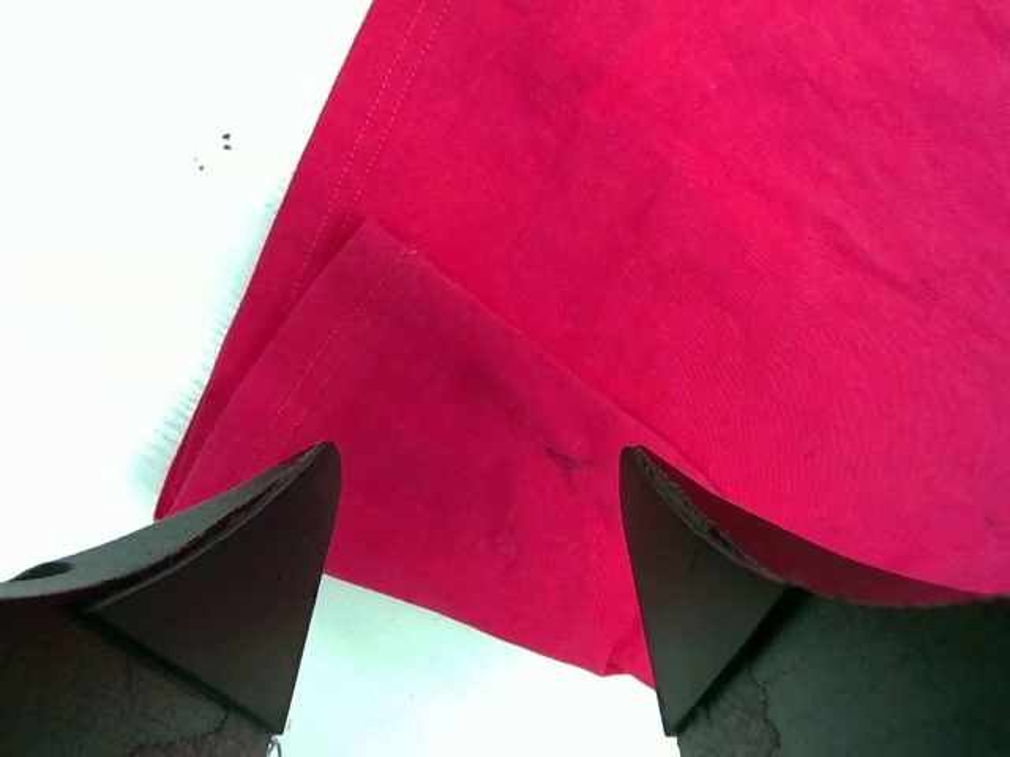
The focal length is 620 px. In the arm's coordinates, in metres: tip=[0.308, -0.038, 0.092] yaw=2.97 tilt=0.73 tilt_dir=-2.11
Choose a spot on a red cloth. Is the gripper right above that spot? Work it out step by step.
Red cloth: at (703, 232)
Going straight down, the gripper lands at: (425, 389)
Offset right in the picture ≈ 0.108 m
Offset up in the picture ≈ 0.055 m
Picture right, in the arm's axes = (cos(yaw), sin(yaw)) = (cos(2.97), sin(2.97)) = (-0.985, 0.171)
Picture up, in the arm's axes = (-sin(yaw), cos(yaw)) = (-0.171, -0.985)
Move = offset right * picture right + offset up * picture up = 0.108 * (-0.985, 0.171) + 0.055 * (-0.171, -0.985) = (-0.116, -0.036) m
New position = tip + move = (0.308, -0.038) + (-0.116, -0.036) = (0.192, -0.074) m
Distance to move = sqrt((-0.116)^2 + (-0.036)^2) = 0.121 m
Lined up (within 0.02 m)? 0.121 >= 0.02, so no
